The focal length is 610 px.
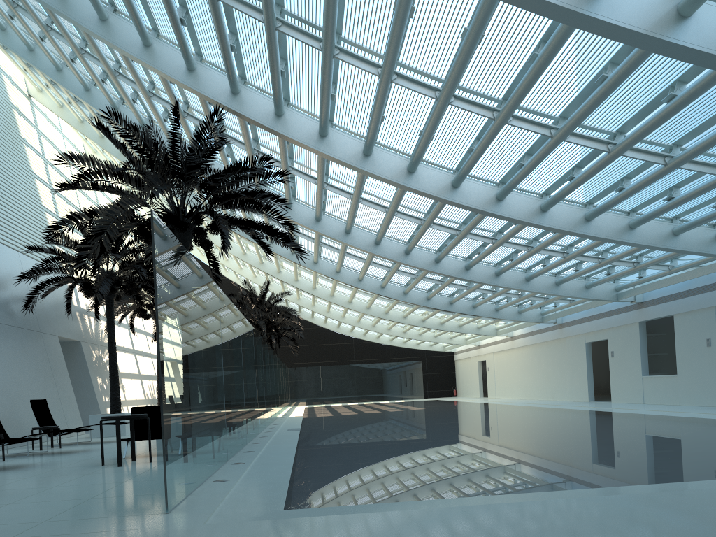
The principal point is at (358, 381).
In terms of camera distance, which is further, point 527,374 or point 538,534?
point 527,374

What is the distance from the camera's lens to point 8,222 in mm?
18309

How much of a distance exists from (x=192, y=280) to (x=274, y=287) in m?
29.7

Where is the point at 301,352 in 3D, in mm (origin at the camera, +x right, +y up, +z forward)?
(-3966, 2057, 42956)

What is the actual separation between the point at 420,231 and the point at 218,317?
8.42 metres

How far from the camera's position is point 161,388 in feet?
17.4

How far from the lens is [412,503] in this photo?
5319 millimetres

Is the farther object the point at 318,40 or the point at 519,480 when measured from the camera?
the point at 318,40

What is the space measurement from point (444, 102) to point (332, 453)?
5.77 m

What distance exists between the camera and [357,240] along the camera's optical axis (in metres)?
18.4

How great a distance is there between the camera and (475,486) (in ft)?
20.0

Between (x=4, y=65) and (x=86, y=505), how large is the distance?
73.8ft

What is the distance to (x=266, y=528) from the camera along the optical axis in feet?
14.8

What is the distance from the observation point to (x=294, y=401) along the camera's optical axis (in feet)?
136

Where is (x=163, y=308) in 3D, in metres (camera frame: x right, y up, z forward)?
(-1.76, 0.67, 5.54)

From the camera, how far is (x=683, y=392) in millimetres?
17296

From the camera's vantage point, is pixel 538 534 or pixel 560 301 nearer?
pixel 538 534

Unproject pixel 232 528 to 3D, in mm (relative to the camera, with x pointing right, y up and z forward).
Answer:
(-936, -1097, 4547)

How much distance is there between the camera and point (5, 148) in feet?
64.5

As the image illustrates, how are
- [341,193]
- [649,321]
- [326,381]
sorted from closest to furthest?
[341,193] < [649,321] < [326,381]

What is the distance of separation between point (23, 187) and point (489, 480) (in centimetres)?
2014

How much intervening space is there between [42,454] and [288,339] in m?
27.5

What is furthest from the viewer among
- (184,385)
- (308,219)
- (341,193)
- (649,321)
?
(649,321)
